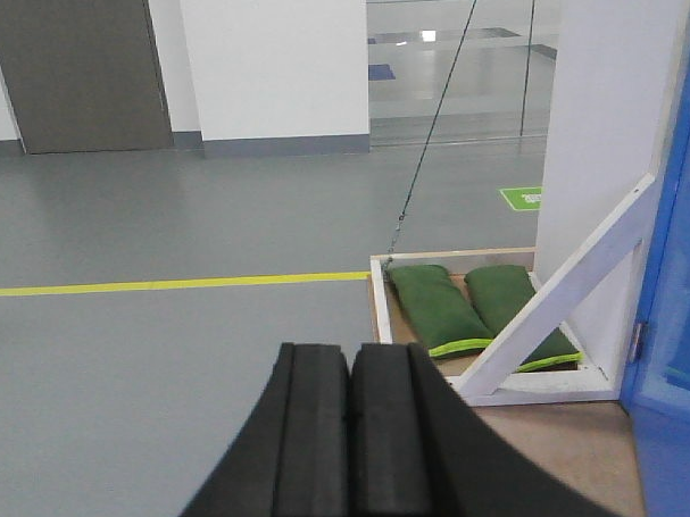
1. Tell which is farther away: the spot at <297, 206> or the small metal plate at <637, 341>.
spot at <297, 206>
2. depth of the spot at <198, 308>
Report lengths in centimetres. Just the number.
190.2
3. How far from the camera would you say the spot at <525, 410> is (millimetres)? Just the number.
1342
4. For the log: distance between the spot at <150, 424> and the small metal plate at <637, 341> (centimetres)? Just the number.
115.0
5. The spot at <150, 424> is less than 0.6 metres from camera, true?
No
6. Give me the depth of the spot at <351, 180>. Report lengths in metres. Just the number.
2.938
